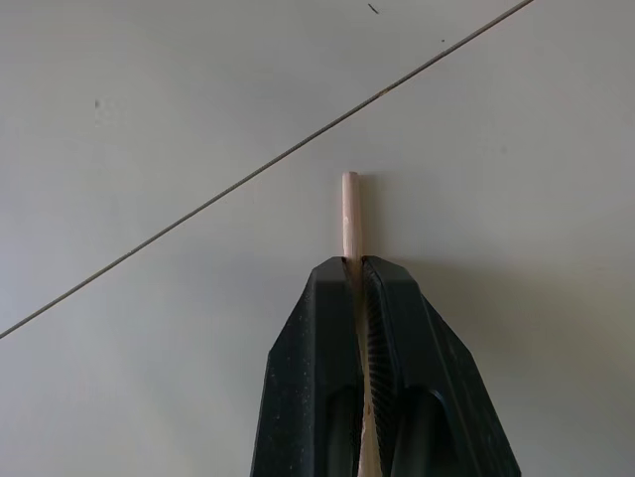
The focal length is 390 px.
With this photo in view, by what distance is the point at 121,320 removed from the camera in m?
0.120

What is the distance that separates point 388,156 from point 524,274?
48mm

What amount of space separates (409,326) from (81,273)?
0.357 feet

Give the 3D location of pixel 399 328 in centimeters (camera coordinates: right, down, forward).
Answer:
(1.4, 1.6, 6.8)

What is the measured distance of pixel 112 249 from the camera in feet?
0.410

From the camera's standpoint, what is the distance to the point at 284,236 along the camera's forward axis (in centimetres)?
11.2

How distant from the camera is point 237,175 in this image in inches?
4.71

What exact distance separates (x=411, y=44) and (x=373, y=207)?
0.052 meters

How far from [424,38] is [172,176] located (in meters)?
0.088

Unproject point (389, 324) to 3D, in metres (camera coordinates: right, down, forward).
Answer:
(0.012, 0.015, 0.070)

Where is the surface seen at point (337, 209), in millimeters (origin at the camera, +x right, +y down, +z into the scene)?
(5, -8, 112)

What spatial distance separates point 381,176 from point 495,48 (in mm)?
51

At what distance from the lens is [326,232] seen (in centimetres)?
10.9

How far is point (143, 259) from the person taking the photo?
12.2 cm

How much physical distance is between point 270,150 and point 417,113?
0.145 feet

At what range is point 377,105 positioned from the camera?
0.380 ft

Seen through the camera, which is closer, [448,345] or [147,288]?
[448,345]

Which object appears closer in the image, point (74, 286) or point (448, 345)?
point (448, 345)

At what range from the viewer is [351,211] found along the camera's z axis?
11.0 cm

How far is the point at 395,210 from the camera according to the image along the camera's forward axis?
0.353ft
